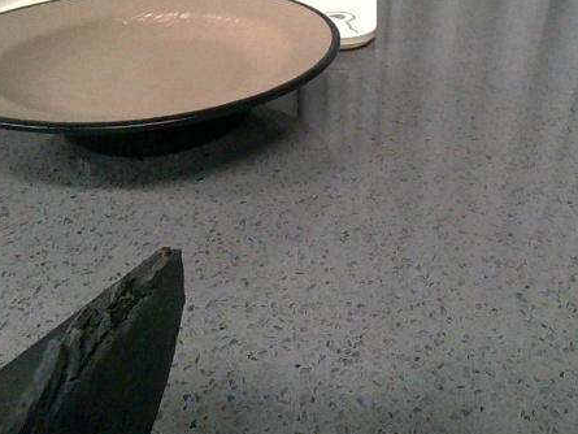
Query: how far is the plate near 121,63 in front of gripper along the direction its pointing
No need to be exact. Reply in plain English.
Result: Still 9 in.
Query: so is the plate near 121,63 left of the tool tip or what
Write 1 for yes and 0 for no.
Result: 1
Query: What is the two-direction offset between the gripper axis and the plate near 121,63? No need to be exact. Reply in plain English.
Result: Move 6 in to the left and 2 in down.
